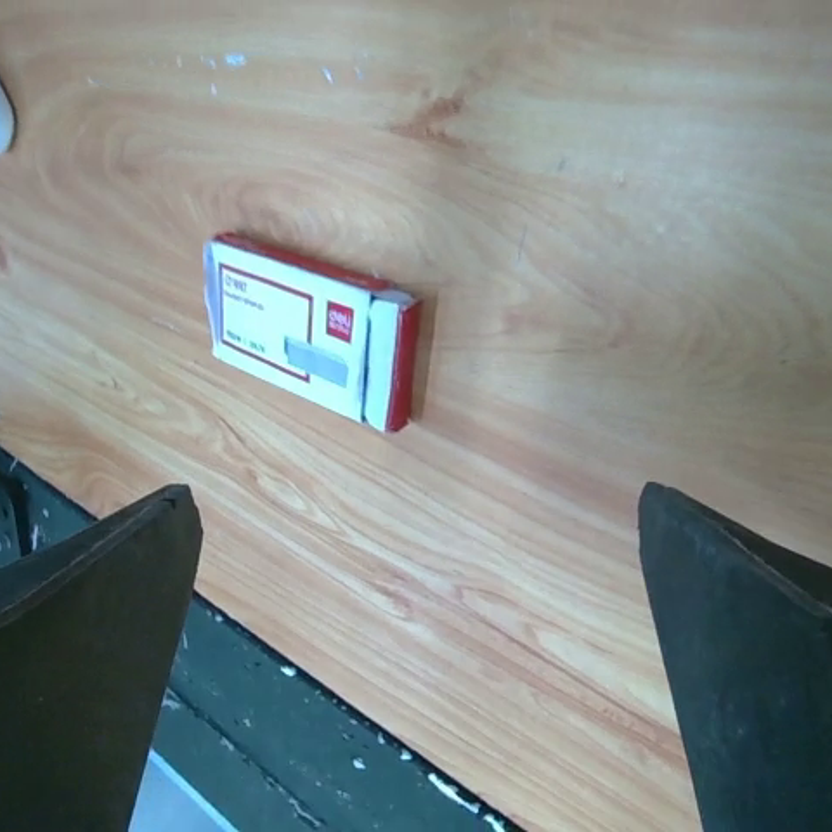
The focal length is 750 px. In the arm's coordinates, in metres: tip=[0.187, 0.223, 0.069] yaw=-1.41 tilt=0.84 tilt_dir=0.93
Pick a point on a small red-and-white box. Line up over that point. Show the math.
Small red-and-white box: pixel (314, 325)
Going straight down, the gripper lands at: (527, 430)
Gap right in the image ≈ -0.063 m
Gap up in the image ≈ 0.021 m
Image right, in the arm's axes = (cos(yaw), sin(yaw)) = (cos(-1.41), sin(-1.41)) = (0.160, -0.987)
Image up, in the arm's axes = (-sin(yaw), cos(yaw)) = (0.987, 0.160)
Move = gap right × image right + gap up × image up = -0.063 × (0.160, -0.987) + 0.021 × (0.987, 0.160) = (0.011, 0.066) m
Target = tip + move = (0.187, 0.223) + (0.011, 0.066) = (0.198, 0.289) m
Length of the move = √(0.011² + 0.066²) = 0.067 m
Lined up already (within 0.02 m)? 0.067 ≥ 0.02, so no
